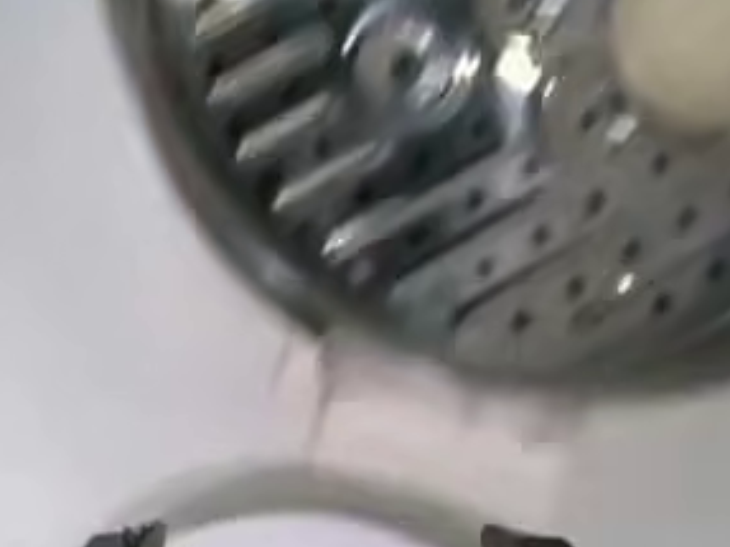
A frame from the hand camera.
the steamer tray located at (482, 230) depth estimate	320 millimeters
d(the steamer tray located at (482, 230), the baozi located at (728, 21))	104 millimeters
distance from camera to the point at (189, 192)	240 millimeters
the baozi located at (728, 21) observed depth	298 millimeters
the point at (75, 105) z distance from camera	461 millimeters
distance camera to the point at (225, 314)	451 millimeters
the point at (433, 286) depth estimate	315 millimeters
